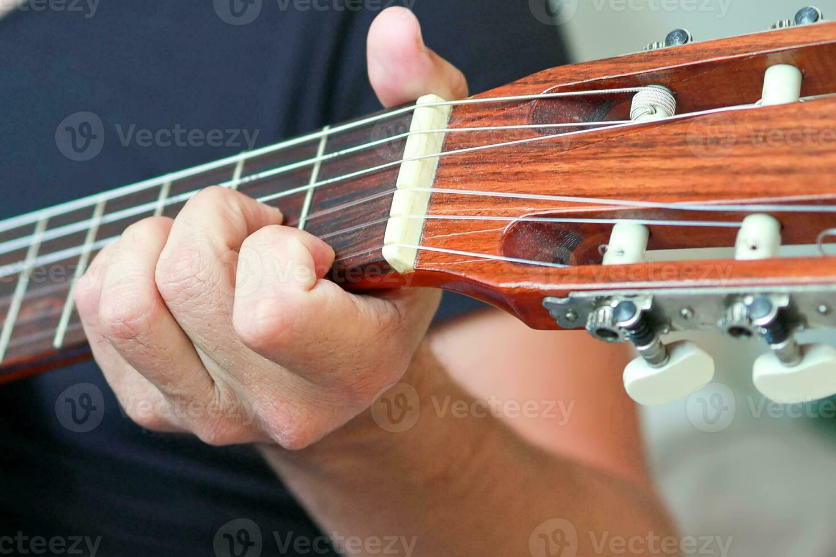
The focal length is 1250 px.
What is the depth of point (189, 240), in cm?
42.9
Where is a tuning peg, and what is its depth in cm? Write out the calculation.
Location: (658, 359)
Endpoints: (614, 307), (688, 394)
Apparent size = √((688 − 614)² + (394 − 307)²) = 114 px
True size ≈ 3.1 cm
Depth = focal length × true size ÷ apparent size = 1250 × 3.1 ÷ 114 = 34.0 cm
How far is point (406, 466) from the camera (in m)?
0.507
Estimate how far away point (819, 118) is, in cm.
33.9
